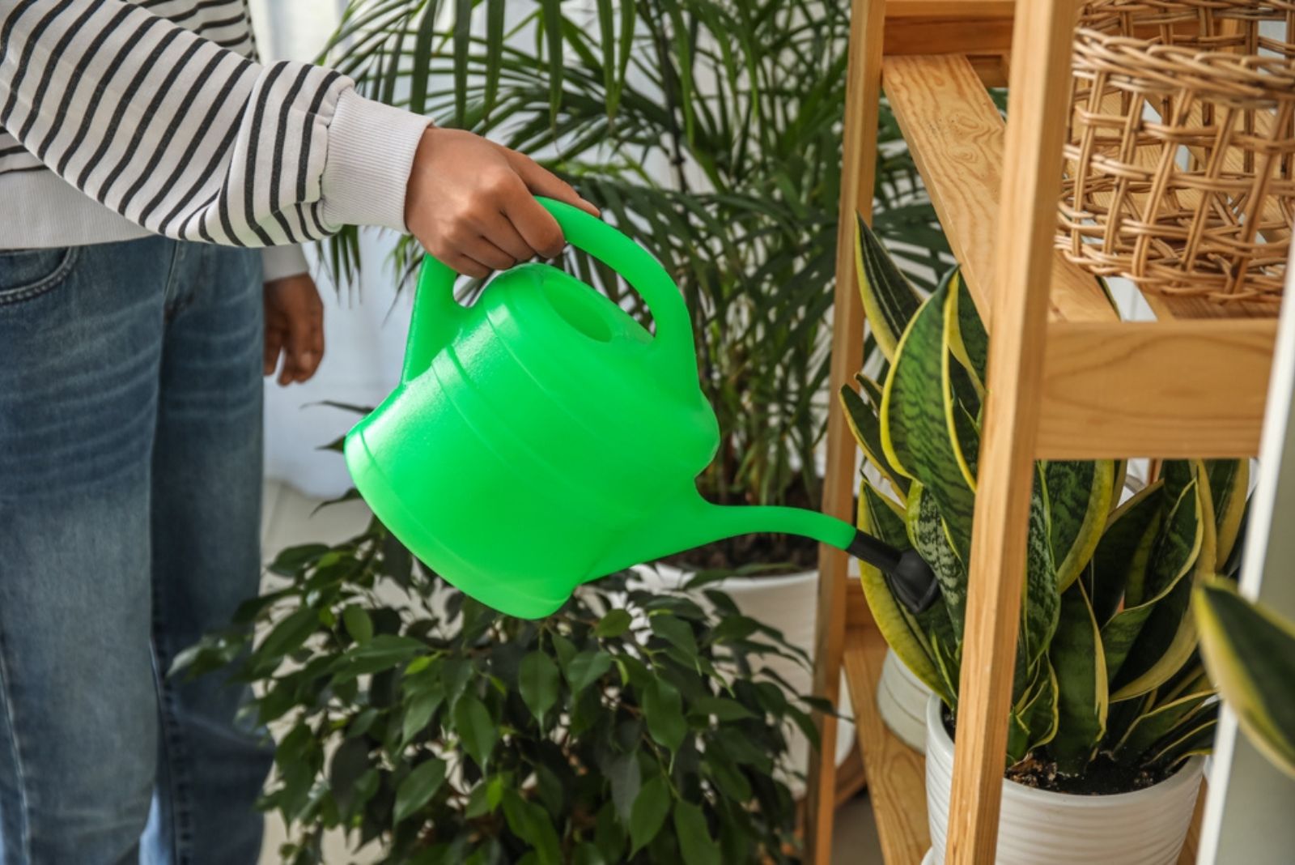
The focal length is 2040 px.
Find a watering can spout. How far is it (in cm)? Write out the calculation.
Location: (770, 518)
Opposite edges: (623, 536), (929, 568)
Apparent size = sqrt((929 - 623)^2 + (568 - 536)^2) = 308 px
Real size: about 18.4 cm
Depth = focal length * real size / apparent size = 2040 * 18.4 / 308 = 121.9 cm
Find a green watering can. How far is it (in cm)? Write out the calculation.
Location: (558, 436)
Opposite edges: (398, 390), (926, 566)
Apparent size = sqrt((926 - 398)^2 + (566 - 390)^2) = 557 px
Real size: about 32.1 cm
Depth = focal length * real size / apparent size = 2040 * 32.1 / 557 = 117.6 cm
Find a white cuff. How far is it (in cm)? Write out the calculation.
Location: (368, 162)
Opposite edges: (358, 224), (379, 103)
Apparent size = sqrt((379 - 358)^2 + (224 - 103)^2) = 123 px
Real size: about 7.9 cm
Depth = focal length * real size / apparent size = 2040 * 7.9 / 123 = 131.0 cm
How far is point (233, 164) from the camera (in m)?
1.307
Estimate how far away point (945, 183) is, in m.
1.252
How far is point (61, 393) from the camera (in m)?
1.471
